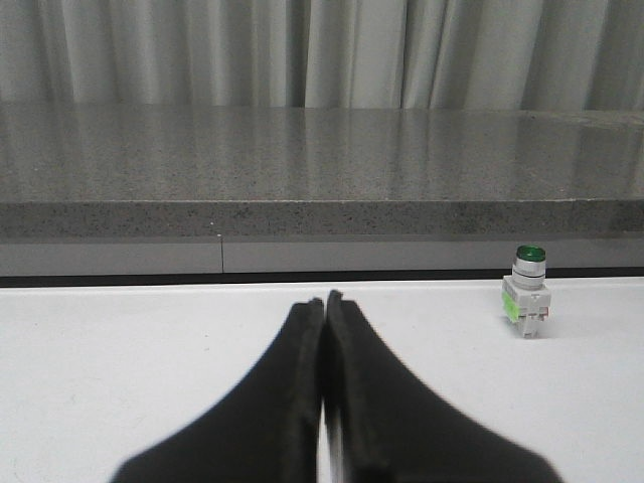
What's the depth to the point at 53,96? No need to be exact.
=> 1.12 meters
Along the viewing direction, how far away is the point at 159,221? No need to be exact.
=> 0.50 meters
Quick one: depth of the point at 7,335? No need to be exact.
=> 0.44 meters
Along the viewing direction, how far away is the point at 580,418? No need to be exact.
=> 0.36 meters
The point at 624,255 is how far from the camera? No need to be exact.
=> 0.57 meters
